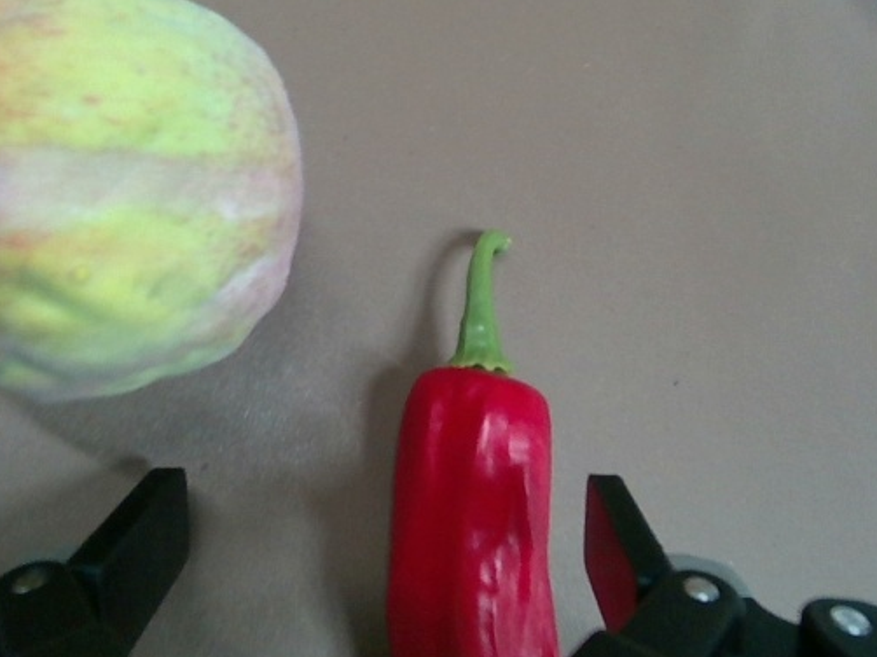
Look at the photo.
I need to point straight at the red chili pepper at (469, 600). How much left/right, how much up/down? Answer in centimetres. A rough figure will do. Say it as you would aloud. -> two centimetres right / one centimetre down
Find the distance between the red chili pepper at (469, 600) and the camera. Answer in centimetres. A rough figure will do. Say it as you would aloud. -> fourteen centimetres
